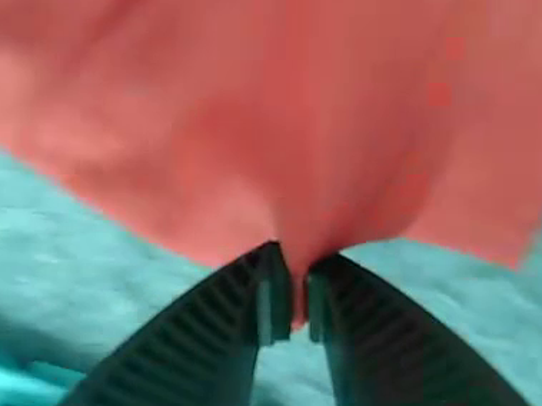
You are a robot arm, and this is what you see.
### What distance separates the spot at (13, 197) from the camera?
Roughly 21 cm from the viewpoint.

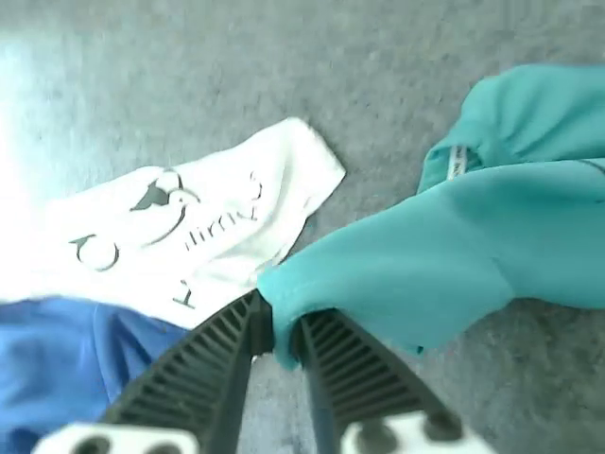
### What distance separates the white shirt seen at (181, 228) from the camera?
Roughly 29 cm from the viewpoint.

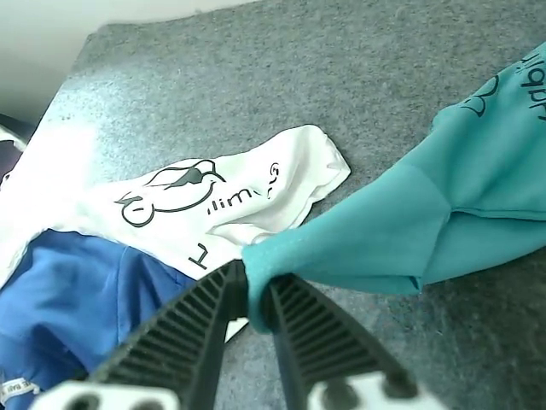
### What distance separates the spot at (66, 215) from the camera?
Roughly 29 cm from the viewpoint.

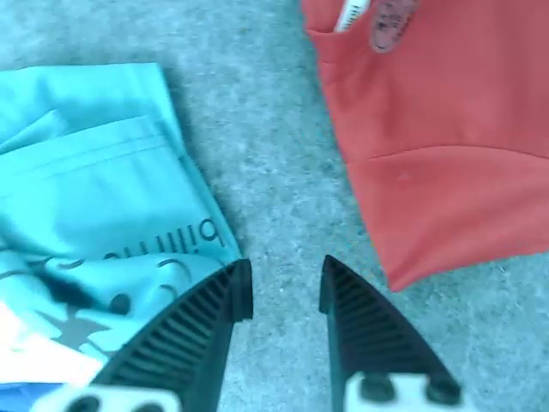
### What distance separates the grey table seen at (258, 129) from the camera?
Roughly 23 cm from the viewpoint.

